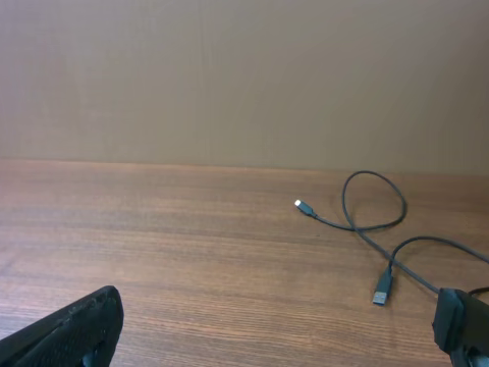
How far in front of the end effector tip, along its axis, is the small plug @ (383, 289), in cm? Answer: 19.1
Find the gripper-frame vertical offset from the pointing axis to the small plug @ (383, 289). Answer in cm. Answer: 16.8 down
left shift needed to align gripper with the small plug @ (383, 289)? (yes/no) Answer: no
